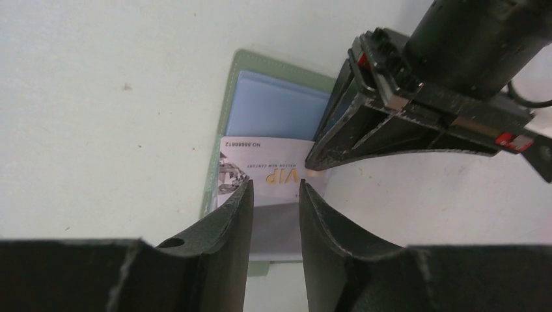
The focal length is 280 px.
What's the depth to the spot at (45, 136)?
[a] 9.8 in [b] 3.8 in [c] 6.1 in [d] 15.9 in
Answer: [c]
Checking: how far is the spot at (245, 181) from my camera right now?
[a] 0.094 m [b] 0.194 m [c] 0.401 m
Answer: [b]
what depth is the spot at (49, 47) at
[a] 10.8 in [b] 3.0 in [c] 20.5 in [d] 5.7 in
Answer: [d]
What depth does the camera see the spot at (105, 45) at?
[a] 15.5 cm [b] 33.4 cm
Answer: [a]
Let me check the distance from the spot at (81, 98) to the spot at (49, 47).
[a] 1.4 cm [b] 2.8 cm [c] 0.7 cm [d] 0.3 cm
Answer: [b]
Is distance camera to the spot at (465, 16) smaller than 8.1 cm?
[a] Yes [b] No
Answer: [b]
